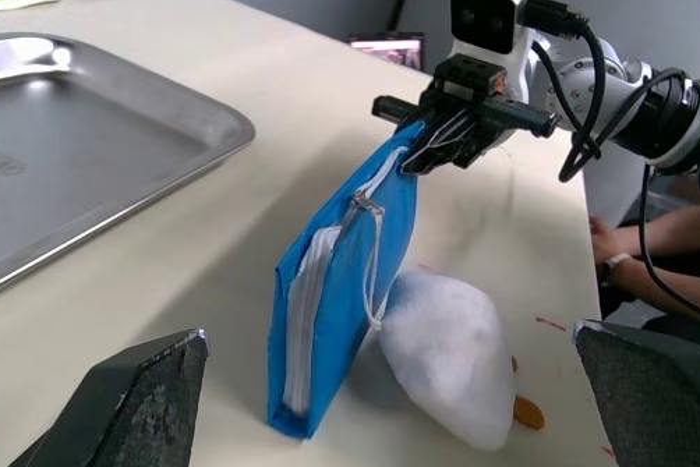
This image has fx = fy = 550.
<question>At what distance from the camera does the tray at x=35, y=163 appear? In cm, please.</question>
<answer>The depth is 33 cm.</answer>
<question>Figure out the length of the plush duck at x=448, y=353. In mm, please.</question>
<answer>Probably 86 mm.</answer>
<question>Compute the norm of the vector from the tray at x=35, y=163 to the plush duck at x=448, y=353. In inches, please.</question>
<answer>About 11 in, straight-line.</answer>
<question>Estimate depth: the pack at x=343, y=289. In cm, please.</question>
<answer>21 cm.</answer>
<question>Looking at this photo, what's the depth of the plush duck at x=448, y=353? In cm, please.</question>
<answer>23 cm from the camera.</answer>
